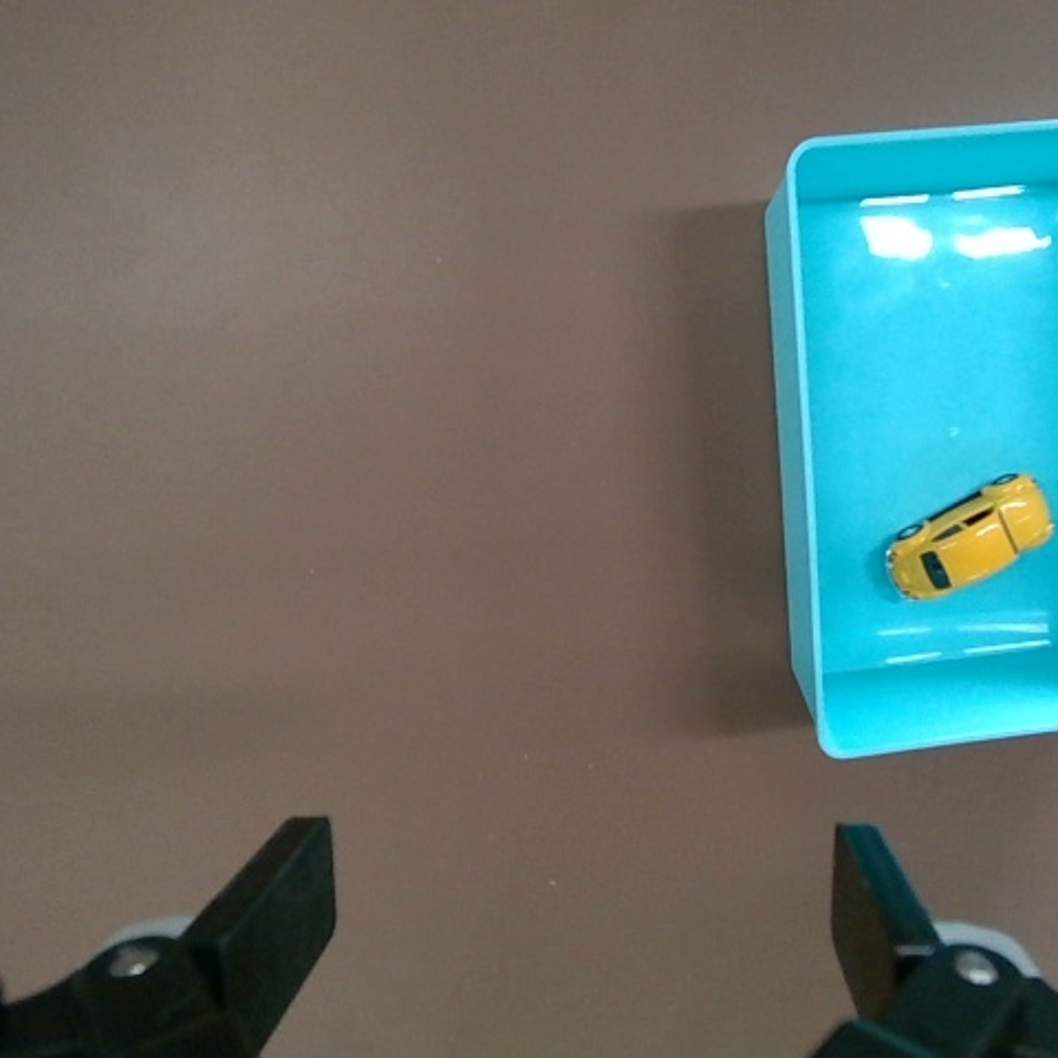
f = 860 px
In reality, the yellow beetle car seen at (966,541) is 4.9 cm wide.
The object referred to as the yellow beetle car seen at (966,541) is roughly 10.5 cm long.
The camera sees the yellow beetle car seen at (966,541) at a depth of 51.4 cm.
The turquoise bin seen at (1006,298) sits 52.3 cm from the camera.
